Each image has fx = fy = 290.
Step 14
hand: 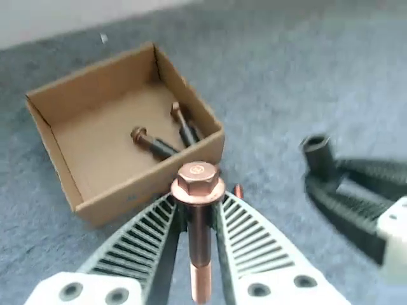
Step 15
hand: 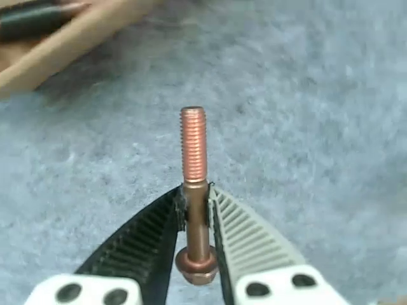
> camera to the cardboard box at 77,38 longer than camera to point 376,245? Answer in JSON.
{"estimate": false}
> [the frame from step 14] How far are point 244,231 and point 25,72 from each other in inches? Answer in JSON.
{"estimate_in": 15.7}
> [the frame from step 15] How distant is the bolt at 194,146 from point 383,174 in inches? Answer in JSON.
{"estimate_in": 5.9}
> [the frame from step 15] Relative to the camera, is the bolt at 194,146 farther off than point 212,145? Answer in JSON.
{"estimate": false}
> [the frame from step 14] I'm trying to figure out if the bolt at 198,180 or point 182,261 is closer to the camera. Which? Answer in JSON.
{"estimate": "bolt at 198,180"}
